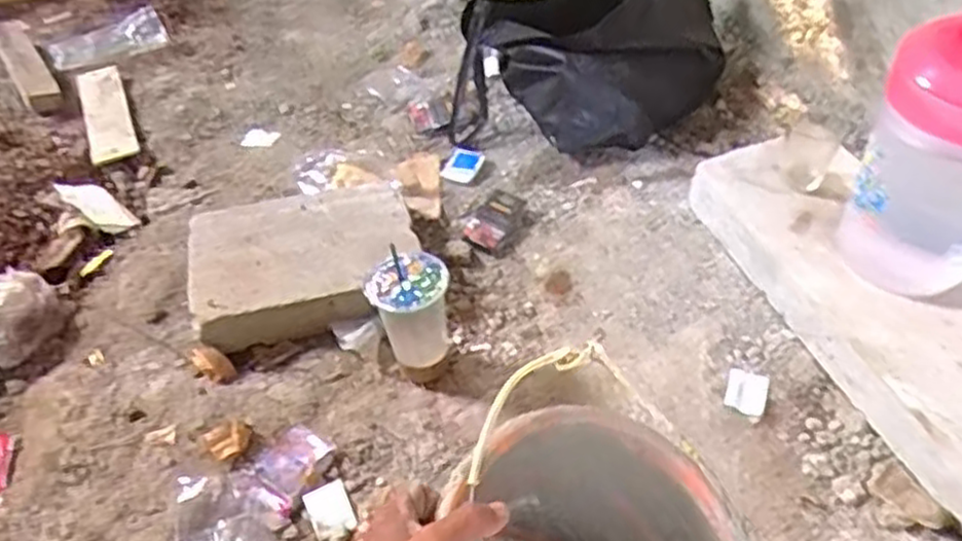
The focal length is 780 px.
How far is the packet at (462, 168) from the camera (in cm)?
119.7
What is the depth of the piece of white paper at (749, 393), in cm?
89.7
